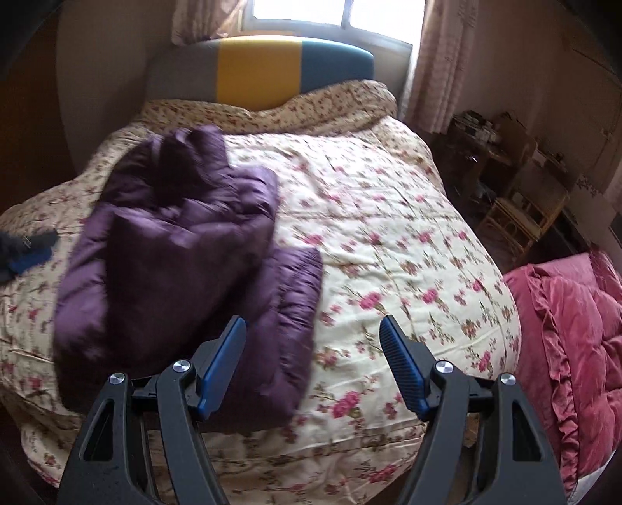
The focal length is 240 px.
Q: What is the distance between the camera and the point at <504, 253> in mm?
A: 1105
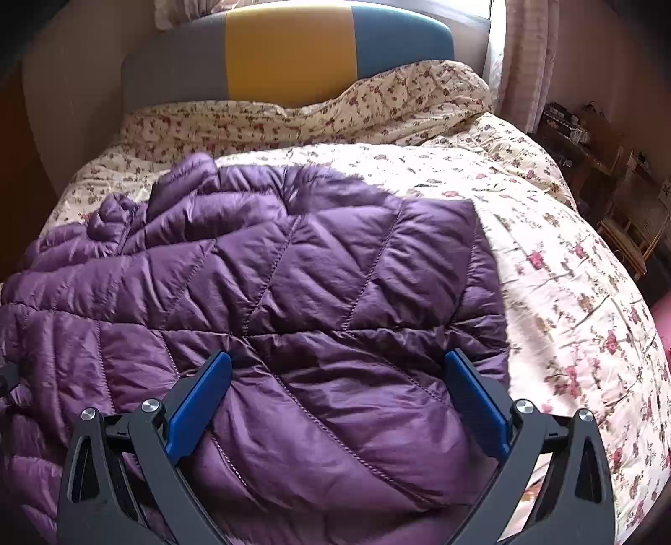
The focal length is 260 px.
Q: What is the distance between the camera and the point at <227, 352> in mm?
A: 112
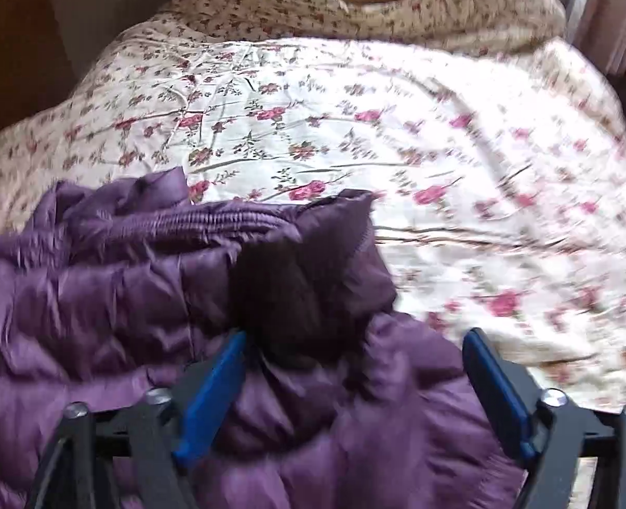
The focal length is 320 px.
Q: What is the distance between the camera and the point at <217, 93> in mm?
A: 344
